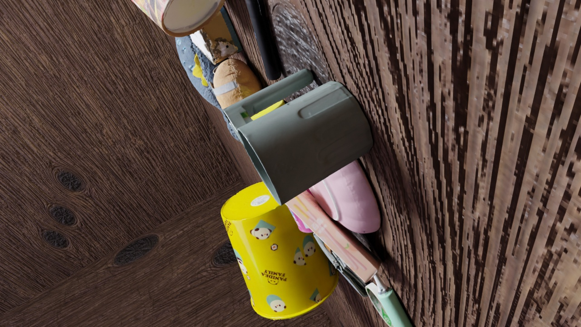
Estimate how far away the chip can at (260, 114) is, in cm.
66.0
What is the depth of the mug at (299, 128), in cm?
40.7
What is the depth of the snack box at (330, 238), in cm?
57.7
